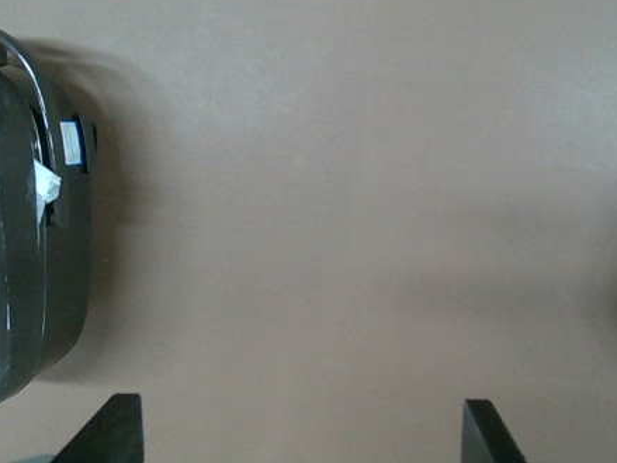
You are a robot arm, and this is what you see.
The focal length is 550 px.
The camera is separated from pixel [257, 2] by 62 cm.
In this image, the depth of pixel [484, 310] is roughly 66 cm.
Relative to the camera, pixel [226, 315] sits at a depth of 69 cm.
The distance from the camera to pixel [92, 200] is 67 cm.
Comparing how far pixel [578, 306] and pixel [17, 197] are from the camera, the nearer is pixel [17, 197].
